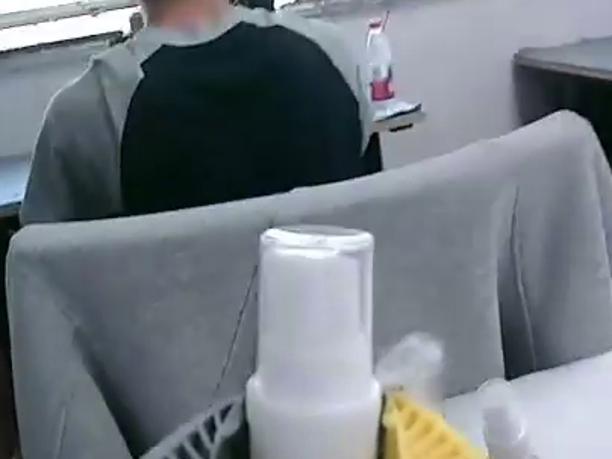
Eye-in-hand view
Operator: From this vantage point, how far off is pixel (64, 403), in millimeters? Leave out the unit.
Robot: 481
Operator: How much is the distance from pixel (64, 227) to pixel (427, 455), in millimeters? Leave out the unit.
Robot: 421
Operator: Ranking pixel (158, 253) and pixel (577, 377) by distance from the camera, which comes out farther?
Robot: pixel (577, 377)
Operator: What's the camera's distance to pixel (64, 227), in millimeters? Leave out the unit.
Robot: 478
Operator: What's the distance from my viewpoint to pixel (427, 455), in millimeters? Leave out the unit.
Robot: 102
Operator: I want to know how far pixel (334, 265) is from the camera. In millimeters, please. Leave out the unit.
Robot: 115
